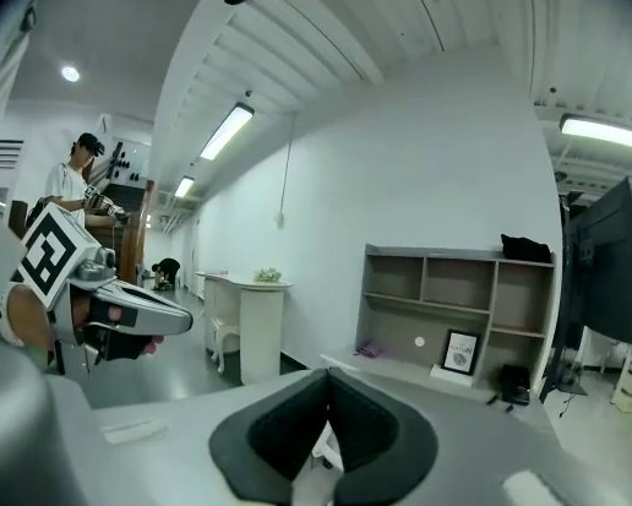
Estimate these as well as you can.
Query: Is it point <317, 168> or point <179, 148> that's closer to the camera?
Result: point <317, 168>
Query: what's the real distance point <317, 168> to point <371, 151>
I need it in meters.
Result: 0.49
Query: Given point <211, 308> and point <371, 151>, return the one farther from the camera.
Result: point <211, 308>
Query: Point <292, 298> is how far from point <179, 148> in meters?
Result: 3.05
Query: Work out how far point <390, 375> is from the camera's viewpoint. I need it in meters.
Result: 0.68
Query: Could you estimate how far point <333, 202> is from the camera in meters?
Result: 1.33
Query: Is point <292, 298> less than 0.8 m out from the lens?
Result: no
